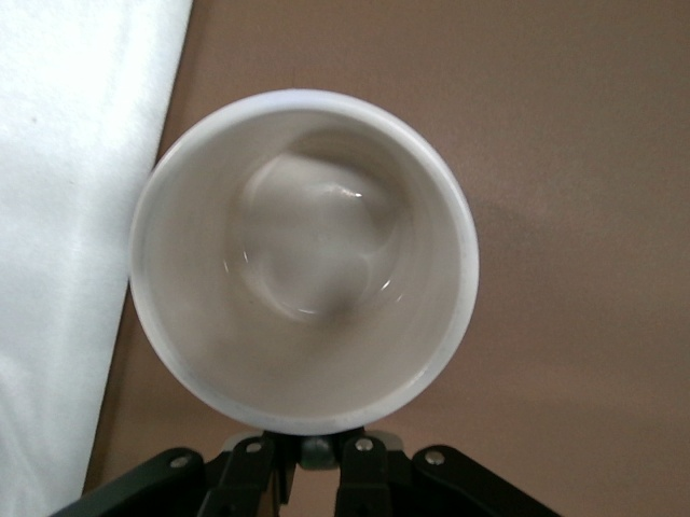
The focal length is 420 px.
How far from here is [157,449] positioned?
8.75 inches

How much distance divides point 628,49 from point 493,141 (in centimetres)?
7.0

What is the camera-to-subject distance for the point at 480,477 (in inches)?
3.97

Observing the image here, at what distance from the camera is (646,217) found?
0.193 m

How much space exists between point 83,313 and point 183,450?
0.445ft

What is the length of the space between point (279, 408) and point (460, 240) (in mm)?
76

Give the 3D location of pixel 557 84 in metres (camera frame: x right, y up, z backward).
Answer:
(0.095, 0.079, -0.186)

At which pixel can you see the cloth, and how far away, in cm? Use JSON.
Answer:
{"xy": [65, 214], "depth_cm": 20.5}

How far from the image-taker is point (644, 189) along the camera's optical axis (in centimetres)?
19.1

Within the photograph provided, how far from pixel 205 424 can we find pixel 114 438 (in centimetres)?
5.1

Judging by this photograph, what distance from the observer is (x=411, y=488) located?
106mm

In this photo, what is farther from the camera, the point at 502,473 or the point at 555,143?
the point at 502,473

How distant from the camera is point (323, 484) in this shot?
0.723 ft

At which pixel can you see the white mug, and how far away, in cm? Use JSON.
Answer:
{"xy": [304, 260], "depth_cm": 19.7}

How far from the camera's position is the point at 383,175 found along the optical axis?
177mm

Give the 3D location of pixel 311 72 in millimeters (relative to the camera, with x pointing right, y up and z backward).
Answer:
(-17, 86, -190)

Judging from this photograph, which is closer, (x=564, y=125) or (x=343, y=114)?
(x=343, y=114)

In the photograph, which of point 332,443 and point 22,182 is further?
point 22,182

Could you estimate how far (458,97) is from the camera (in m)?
0.189
